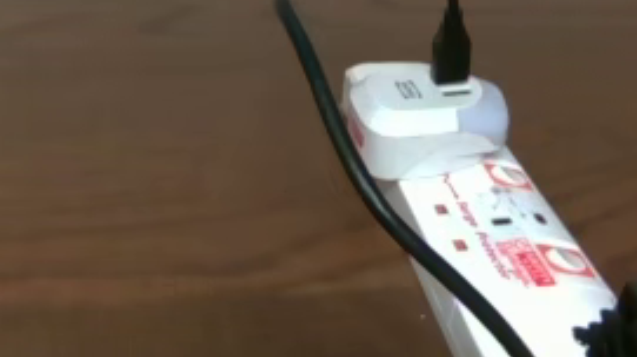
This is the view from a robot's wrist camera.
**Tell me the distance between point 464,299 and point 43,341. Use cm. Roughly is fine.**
16cm.

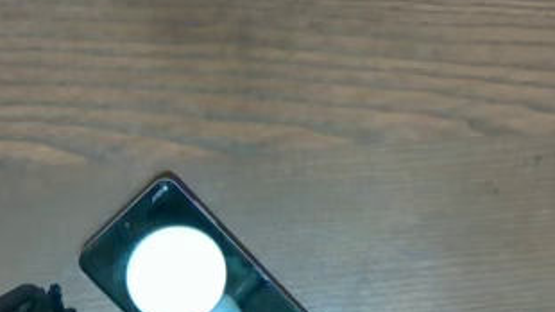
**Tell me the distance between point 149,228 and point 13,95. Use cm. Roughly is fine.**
11cm.

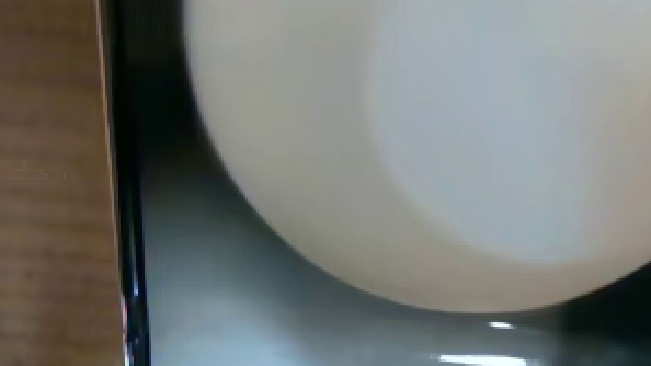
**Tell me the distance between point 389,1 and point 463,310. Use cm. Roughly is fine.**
4cm.

